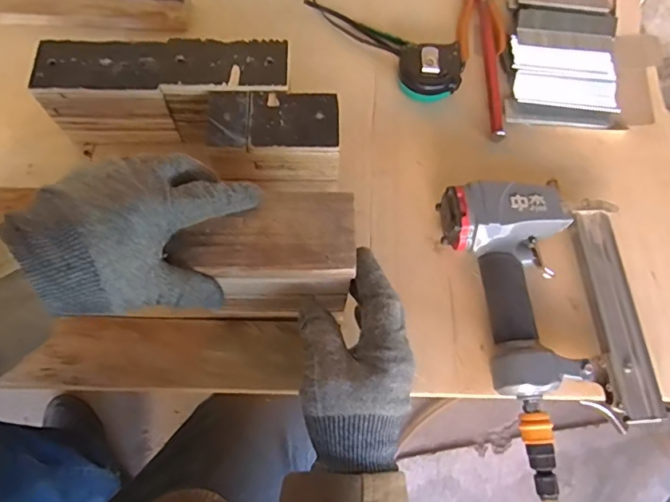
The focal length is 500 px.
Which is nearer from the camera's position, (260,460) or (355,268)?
(355,268)

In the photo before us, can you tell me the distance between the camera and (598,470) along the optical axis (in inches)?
38.16

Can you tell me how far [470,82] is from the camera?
569mm

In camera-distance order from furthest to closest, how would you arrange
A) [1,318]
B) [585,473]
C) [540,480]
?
[585,473]
[540,480]
[1,318]

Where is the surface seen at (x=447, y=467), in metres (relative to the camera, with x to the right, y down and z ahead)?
(0.220, 0.426, 0.977)

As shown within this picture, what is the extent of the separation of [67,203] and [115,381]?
196 mm

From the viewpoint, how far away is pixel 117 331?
0.444 m

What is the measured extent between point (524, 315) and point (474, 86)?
0.909 feet

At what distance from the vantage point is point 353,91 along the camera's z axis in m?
0.562

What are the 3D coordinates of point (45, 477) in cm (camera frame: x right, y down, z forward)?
(-42.9, 33.6, 73.7)

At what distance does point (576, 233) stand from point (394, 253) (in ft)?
0.576

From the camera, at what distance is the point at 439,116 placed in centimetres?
55.5

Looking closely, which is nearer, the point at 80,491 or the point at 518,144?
the point at 518,144

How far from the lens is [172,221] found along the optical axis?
12.81 inches

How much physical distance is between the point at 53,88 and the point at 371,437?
0.411 m

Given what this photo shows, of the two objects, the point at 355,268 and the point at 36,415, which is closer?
the point at 355,268

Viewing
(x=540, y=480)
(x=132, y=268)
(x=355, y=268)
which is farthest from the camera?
(x=540, y=480)

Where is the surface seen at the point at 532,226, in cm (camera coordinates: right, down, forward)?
(18.6, -2.3, 46.9)

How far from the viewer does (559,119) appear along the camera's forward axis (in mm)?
555

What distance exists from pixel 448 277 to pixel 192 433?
0.318 metres

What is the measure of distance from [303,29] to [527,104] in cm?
27.7

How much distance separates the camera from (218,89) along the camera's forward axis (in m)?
0.458

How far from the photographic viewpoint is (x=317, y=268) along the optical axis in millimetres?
359
